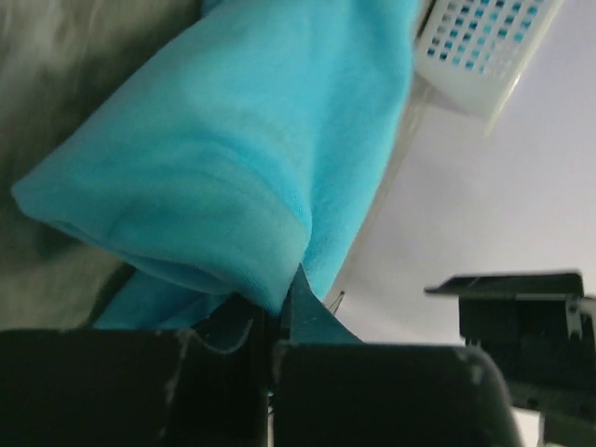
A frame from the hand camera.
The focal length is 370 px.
(1) Relative to the point at (200,54), how far back does the point at (522,43) sit?
(1) 34.5 centimetres (2) 18.9 centimetres
Solution: 2
(2) Depth to the point at (562,329), please.
(1) 15.4 centimetres (2) 101.4 centimetres (3) 28.9 centimetres (4) 54.1 centimetres
Solution: 3
(3) What's the camera depth reading for the point at (572,129)?
(1) 93.8 centimetres (2) 35.3 centimetres (3) 57.6 centimetres
Solution: 3
(4) From where the camera is, is the point at (345,294) the more distant one compared to the point at (185,222)?
(1) No (2) Yes
Solution: 2
(5) Looking at this photo, what's the depth of the point at (575,59)?
(1) 55.1 centimetres (2) 216.0 centimetres (3) 109.1 centimetres
Solution: 1
(6) Checking: how far is the point at (575,59) from the point at (345,294)?
(1) 30.0 centimetres (2) 21.1 centimetres (3) 60.3 centimetres (4) 42.5 centimetres
Solution: 3
